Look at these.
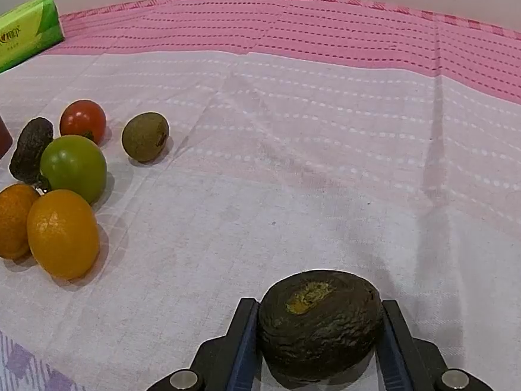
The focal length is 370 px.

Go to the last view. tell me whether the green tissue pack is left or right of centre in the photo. left
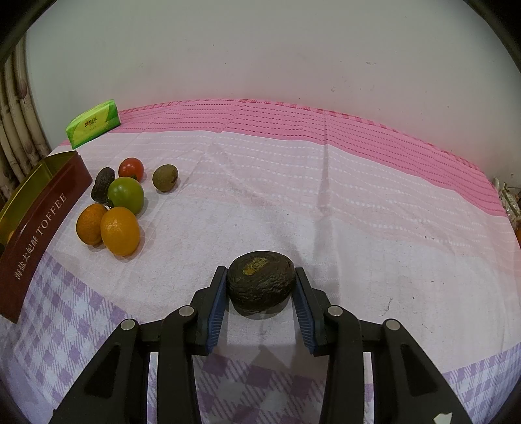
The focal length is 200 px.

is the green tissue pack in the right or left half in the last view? left
